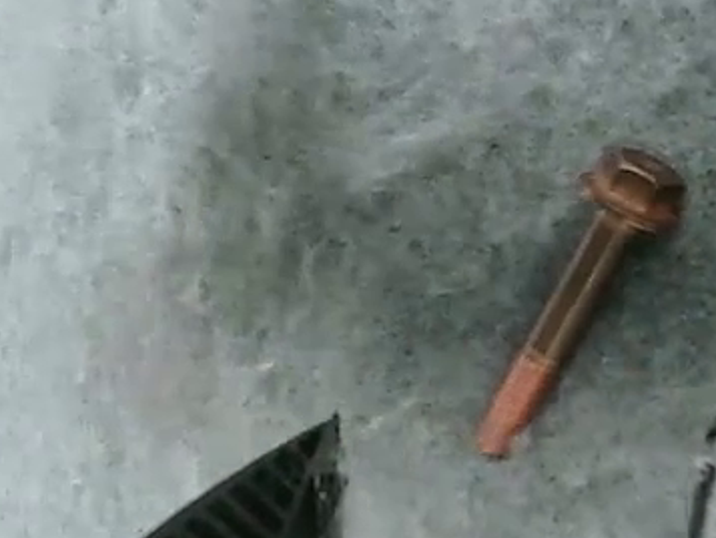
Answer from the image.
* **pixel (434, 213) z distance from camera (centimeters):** 21.4
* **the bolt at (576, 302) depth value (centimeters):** 18.7
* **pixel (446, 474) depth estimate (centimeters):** 21.9
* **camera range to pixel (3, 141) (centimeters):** 32.9
